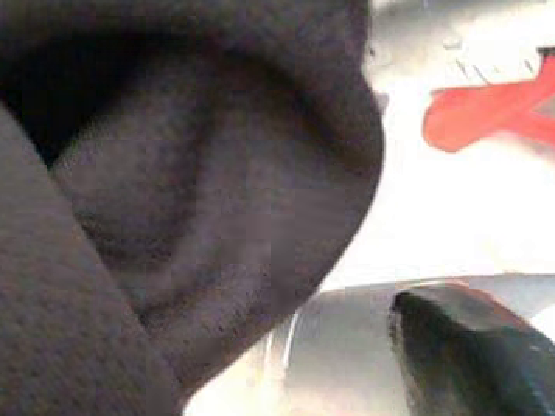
the spot at pixel (406, 326) camera distance - 89 mm.
point-to-point distance the spot at pixel (13, 348)–the spot at pixel (527, 52) - 399 mm.
the spot at pixel (439, 298) depth from viewpoint - 87 mm.
the spot at pixel (527, 52) camera depth - 402 mm.
the spot at pixel (125, 402) camera distance - 63 mm.
the spot at pixel (509, 393) camera range - 67 mm.
depth reading for the spot at pixel (13, 348) - 58 mm.
